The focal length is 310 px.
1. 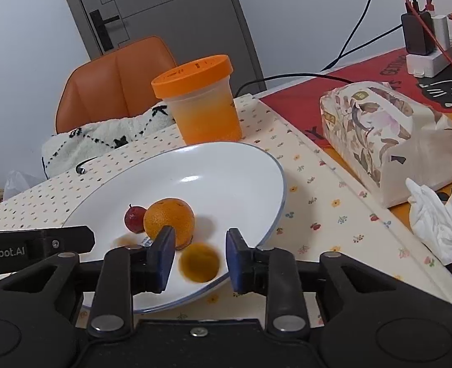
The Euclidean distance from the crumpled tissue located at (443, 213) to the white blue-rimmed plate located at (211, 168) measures 21.0 cm.
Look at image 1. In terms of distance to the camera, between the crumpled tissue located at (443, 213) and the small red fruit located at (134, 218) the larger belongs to the small red fruit.
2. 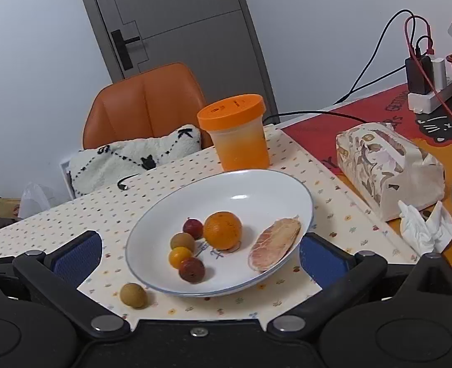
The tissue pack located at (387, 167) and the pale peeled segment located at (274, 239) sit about 13.3 cm from each other.
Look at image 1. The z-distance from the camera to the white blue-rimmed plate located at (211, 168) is 29.9 cm.
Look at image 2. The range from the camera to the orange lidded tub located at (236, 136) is 42.9 cm.
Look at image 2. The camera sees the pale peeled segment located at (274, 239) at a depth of 28.2 cm.
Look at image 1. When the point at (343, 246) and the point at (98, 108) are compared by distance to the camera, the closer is the point at (343, 246).
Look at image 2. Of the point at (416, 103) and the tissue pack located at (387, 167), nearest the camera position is the tissue pack located at (387, 167).
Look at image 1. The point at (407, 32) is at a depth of 37.5 cm.
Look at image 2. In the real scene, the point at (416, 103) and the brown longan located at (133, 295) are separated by 53.8 cm, point to point.
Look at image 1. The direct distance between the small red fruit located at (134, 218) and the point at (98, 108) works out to 74.8 cm.
